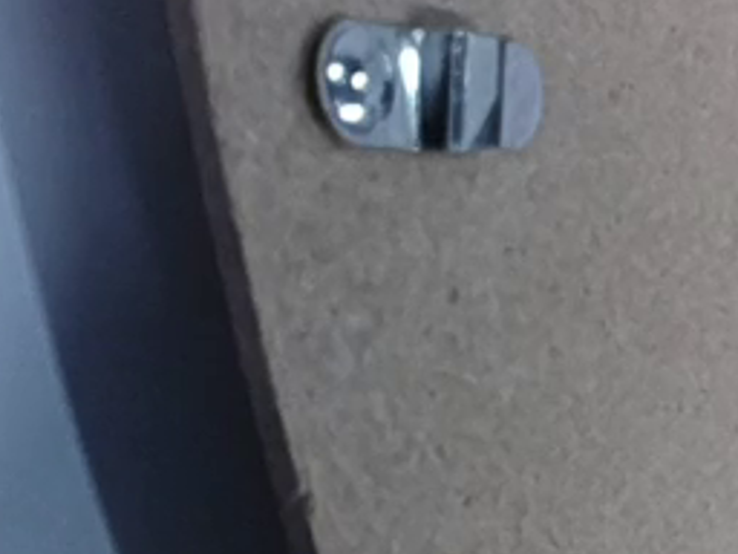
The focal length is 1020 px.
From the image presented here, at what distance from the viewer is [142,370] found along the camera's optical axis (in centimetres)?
8.0

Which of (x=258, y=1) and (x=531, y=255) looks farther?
(x=531, y=255)

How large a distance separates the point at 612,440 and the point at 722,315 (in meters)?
0.028

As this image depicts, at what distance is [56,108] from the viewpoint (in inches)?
2.94

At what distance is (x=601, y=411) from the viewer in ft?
0.314

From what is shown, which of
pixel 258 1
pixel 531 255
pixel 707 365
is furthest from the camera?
pixel 707 365

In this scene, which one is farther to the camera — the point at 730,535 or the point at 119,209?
the point at 730,535

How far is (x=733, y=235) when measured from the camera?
0.118 metres

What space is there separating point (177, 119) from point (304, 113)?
0.59 inches

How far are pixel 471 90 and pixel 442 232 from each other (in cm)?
1.1

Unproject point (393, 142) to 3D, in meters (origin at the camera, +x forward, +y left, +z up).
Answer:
(0.074, -0.002, 0.010)

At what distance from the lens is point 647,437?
0.337 feet

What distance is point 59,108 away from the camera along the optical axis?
0.075 metres

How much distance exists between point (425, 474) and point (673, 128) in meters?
0.051

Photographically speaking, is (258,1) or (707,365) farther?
(707,365)

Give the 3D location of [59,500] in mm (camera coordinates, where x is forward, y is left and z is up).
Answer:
(77, 25, -17)

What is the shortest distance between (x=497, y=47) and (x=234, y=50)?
0.026 meters

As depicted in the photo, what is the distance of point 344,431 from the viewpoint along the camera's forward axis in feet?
0.236

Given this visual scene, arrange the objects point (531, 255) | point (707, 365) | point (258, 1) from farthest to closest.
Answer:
1. point (707, 365)
2. point (531, 255)
3. point (258, 1)

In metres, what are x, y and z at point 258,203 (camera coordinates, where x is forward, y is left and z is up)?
(0.067, 0.007, 0.005)

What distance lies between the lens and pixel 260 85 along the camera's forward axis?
6.7 cm

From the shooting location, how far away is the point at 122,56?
77mm

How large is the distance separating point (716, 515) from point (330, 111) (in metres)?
0.076
